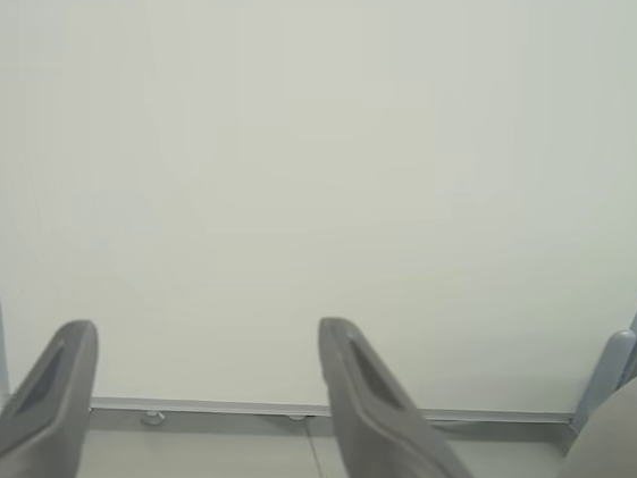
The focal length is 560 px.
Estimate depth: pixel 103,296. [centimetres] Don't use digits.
Seventy-one centimetres.
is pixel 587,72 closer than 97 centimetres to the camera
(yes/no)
Yes.
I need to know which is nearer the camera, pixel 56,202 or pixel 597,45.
Pixel 56,202.
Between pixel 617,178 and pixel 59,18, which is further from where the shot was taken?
Pixel 617,178.
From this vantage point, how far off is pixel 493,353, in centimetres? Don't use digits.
Ninety-one centimetres.
